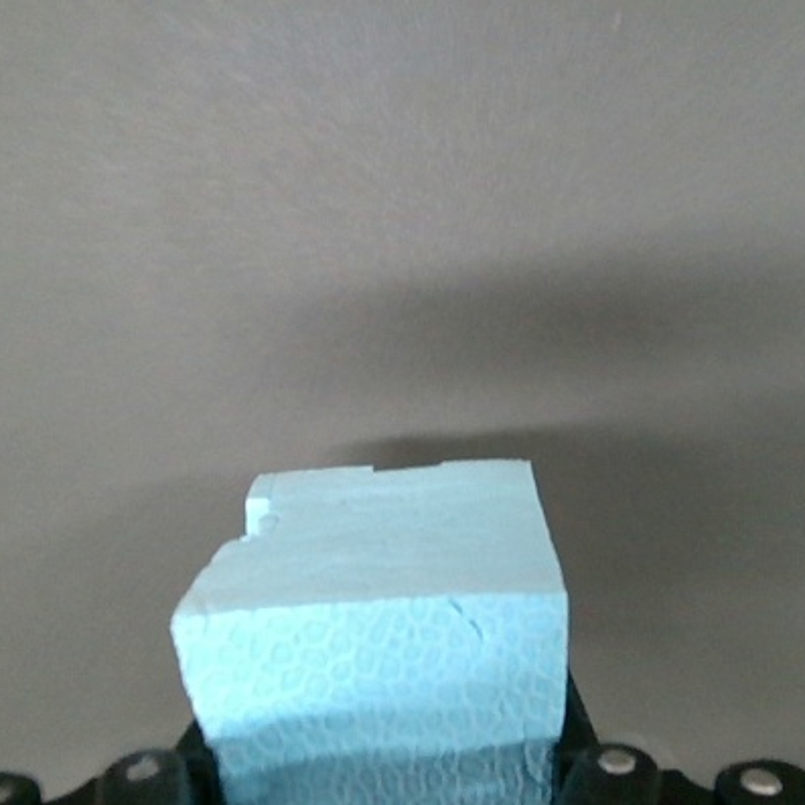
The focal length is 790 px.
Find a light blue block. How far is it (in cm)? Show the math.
Position in the image: (372, 645)
Opposite edges: (188, 686), (565, 682)
Apparent size = √((565 − 188)² + (686 − 682)²) = 377 px
Physical size ≈ 5.7 cm
Depth = focal length × physical size ÷ apparent size = 790 × 5.7 ÷ 377 = 11.9 cm
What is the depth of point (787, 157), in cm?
21.0
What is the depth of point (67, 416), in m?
0.22
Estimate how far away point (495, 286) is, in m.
0.22
